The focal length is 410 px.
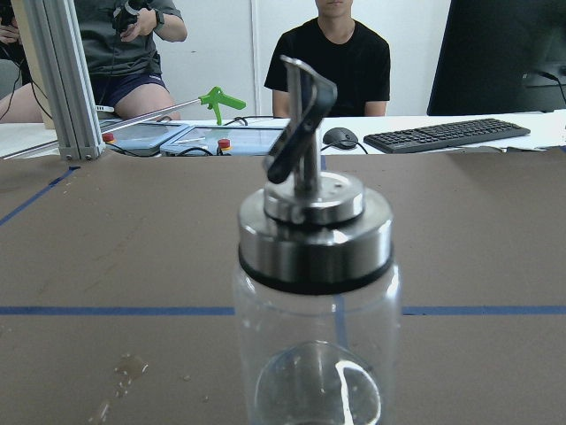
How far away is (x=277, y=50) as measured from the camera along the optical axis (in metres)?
1.588

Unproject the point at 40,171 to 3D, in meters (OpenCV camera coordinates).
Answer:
(-0.391, -0.064, 0.656)

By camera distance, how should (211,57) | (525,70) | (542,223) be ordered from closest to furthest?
(542,223), (525,70), (211,57)

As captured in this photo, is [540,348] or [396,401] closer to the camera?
[396,401]

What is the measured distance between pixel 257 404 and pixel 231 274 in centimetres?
25.0

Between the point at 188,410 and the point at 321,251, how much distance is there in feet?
0.641

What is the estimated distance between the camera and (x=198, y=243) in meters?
0.442

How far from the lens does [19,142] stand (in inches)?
45.89

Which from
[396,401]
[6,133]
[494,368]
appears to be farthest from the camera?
[6,133]

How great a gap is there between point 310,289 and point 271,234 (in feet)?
0.064

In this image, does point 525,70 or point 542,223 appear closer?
point 542,223

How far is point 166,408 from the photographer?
0.257 metres

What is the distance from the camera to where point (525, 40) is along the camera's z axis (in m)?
0.727

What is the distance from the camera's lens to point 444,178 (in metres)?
0.594

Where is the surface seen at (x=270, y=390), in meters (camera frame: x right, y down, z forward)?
(-0.005, 0.059, 0.135)

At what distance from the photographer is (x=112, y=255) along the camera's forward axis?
0.423m

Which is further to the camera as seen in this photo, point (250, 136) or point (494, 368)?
point (250, 136)

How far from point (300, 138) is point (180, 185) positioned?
498mm

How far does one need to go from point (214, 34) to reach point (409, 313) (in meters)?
2.362

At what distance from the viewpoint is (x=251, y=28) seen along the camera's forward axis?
235.3cm

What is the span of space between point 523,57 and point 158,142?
0.816 metres

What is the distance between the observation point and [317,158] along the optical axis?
0.407 ft

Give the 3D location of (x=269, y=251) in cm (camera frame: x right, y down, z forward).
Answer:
(-0.4, 1.2, 11.8)
